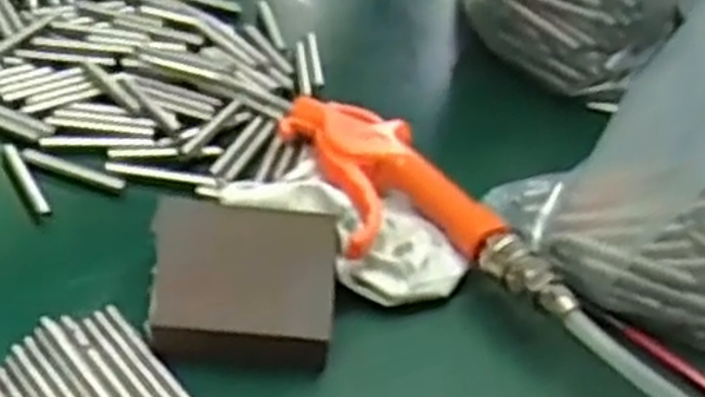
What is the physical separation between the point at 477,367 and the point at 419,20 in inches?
12.63

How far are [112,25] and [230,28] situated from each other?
71mm

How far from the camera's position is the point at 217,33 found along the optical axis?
1.962ft

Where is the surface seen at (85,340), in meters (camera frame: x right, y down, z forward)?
(-0.112, 0.059, 0.406)

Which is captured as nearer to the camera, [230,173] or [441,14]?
[230,173]

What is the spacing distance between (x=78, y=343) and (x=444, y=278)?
0.163 meters

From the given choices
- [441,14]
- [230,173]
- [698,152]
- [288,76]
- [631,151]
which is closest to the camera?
[698,152]

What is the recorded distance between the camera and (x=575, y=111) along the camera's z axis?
0.594 m

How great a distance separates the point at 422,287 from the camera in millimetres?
440

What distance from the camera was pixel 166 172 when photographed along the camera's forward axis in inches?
19.70

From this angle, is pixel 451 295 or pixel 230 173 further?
pixel 230 173

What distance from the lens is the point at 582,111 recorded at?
23.22 inches

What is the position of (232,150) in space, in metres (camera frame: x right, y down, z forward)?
(-0.063, -0.026, 0.518)

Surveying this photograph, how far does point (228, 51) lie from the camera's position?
1.915ft

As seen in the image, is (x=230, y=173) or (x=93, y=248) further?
(x=230, y=173)

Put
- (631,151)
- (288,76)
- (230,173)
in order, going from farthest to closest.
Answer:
(288,76), (230,173), (631,151)

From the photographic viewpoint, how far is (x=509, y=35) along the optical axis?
594mm

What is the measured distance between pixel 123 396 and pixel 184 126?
0.611ft

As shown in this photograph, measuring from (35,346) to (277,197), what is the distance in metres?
0.128

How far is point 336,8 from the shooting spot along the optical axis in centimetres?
69.1

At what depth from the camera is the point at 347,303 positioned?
1.496 feet

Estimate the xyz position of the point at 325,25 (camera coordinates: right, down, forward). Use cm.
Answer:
(-1.9, -12.0, 68.3)

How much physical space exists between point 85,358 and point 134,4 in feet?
0.957
